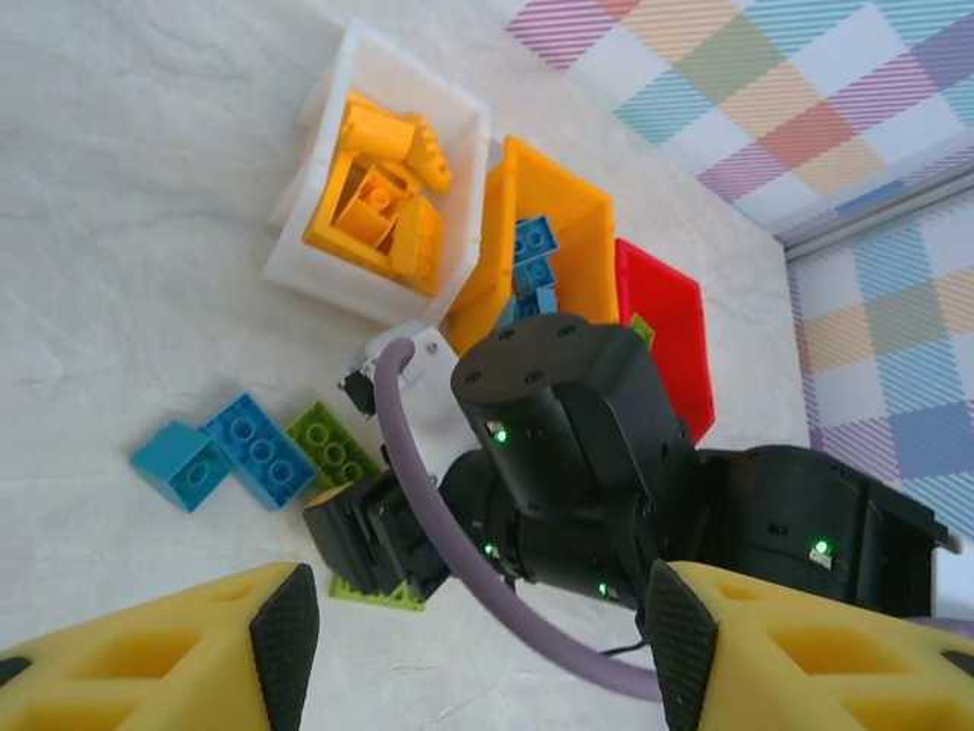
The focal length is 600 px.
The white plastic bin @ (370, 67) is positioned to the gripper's left.
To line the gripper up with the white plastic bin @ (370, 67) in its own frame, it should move 7.5 cm left and 7.9 cm up.
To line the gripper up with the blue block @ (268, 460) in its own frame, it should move 12.1 cm left and 12.6 cm down.
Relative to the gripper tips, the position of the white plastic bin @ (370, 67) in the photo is higher.
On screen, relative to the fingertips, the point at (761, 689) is lower.
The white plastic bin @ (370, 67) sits 41.5 cm from the camera.
